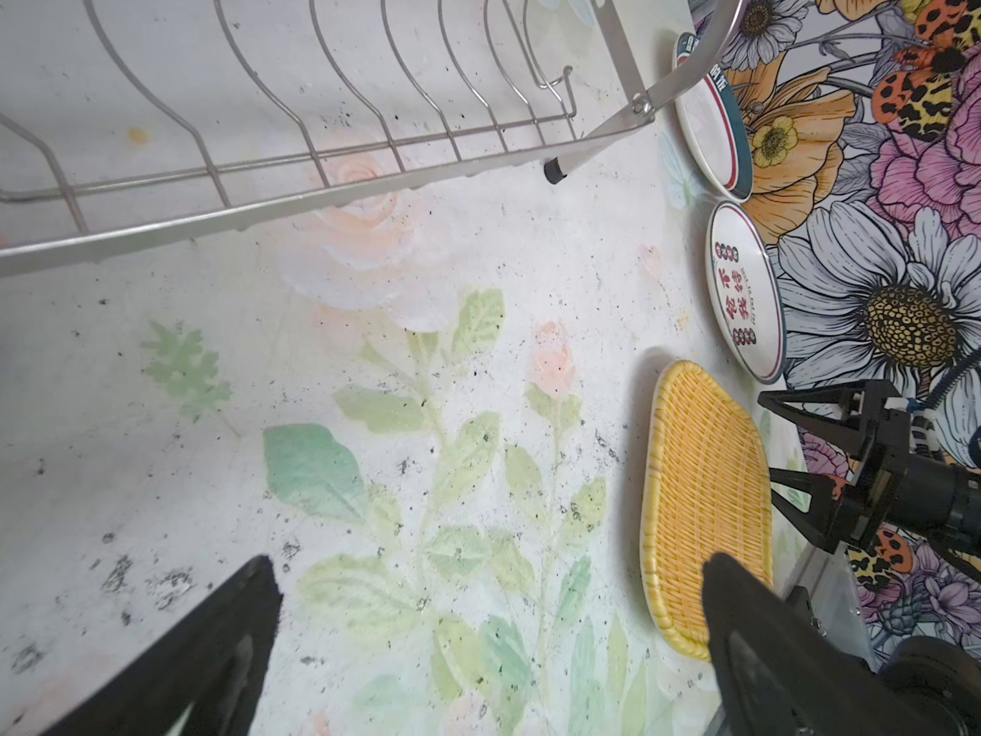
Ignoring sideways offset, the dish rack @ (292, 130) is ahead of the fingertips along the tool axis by 0.156 m.
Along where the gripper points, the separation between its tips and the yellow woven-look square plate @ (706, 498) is 0.191 m.
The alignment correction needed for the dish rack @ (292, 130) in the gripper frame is 0.093 m to the left and 0.077 m up.
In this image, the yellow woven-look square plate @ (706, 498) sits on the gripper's right.
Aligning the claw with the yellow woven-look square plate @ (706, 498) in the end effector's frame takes 0.168 m to the right and 0.175 m down.
